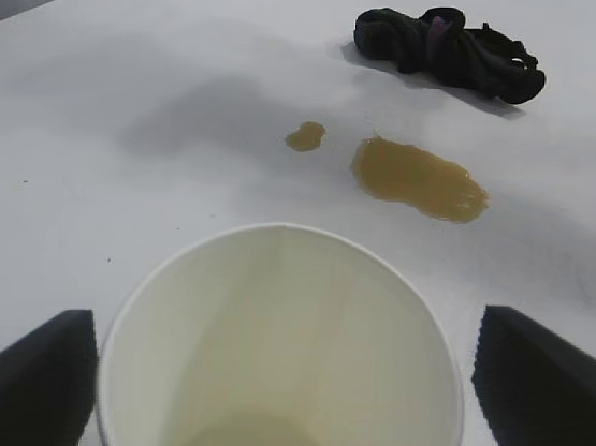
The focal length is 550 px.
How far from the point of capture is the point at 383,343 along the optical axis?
155 mm

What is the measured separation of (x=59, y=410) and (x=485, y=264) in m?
0.209

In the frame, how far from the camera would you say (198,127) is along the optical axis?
32.3cm

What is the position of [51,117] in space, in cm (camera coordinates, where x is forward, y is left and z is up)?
(30.7, 13.7, 5.9)

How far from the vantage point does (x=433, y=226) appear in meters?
0.281

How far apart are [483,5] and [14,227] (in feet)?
1.670

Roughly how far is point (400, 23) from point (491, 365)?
0.987 ft

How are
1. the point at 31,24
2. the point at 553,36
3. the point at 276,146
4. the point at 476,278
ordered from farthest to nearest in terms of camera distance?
the point at 553,36 > the point at 31,24 > the point at 276,146 > the point at 476,278

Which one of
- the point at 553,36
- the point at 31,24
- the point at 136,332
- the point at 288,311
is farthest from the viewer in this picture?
the point at 553,36

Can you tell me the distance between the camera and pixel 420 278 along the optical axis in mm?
250

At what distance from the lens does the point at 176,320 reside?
0.464 ft

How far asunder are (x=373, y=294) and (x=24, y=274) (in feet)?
0.472

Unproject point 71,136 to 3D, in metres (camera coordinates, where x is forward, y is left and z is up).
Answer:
(0.296, 0.121, 0.046)

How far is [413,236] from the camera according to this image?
0.273 meters

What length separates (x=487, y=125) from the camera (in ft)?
1.226

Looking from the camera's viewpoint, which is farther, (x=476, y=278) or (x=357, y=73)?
(x=357, y=73)

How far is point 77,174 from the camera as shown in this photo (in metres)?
0.273

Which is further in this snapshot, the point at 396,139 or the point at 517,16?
the point at 517,16

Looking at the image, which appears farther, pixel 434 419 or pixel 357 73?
pixel 357 73

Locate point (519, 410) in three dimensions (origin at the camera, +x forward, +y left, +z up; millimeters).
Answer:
(107, -42, -36)

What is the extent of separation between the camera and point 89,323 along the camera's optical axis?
119 mm

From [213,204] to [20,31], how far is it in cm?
22.5

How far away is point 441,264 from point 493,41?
0.191 m
